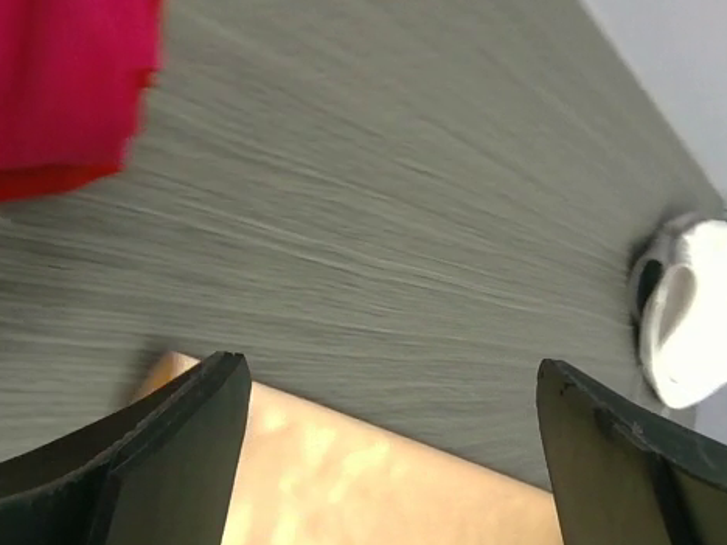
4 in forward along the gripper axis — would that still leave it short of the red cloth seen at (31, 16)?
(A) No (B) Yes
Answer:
A
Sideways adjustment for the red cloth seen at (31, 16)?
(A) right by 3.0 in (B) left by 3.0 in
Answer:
B
